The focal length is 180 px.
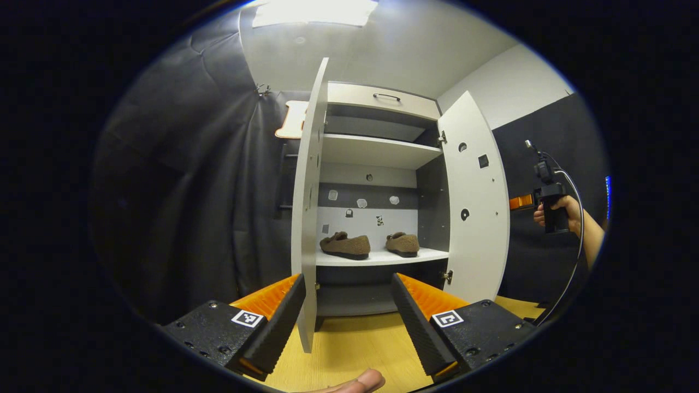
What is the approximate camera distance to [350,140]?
1.892 ft

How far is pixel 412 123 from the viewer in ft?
2.182

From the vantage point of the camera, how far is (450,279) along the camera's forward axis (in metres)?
0.451

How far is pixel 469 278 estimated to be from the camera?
37.1cm

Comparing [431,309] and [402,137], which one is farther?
[402,137]

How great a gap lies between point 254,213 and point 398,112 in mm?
833

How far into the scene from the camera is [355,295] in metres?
0.550

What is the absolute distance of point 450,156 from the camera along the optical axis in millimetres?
541

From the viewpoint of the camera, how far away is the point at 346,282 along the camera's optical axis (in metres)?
0.675

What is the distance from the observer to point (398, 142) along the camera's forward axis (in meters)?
0.590

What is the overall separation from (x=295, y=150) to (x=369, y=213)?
511mm

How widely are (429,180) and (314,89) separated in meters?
0.616

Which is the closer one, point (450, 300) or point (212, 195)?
point (450, 300)

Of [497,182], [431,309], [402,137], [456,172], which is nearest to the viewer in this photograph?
[431,309]

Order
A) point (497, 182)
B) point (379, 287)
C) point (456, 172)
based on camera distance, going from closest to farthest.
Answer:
point (497, 182)
point (456, 172)
point (379, 287)

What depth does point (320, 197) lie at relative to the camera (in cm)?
75.3

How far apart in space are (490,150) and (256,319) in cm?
56.6

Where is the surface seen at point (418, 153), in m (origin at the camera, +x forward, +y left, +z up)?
(0.641, -0.279, 0.211)

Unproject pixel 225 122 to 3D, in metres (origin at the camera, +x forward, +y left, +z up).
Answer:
(0.558, 0.547, 0.386)

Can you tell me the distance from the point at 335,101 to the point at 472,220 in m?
0.661

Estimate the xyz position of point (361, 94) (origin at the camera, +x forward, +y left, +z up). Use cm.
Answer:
(59.2, -5.1, 48.7)

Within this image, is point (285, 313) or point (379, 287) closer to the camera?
point (285, 313)

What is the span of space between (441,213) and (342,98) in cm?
63.3
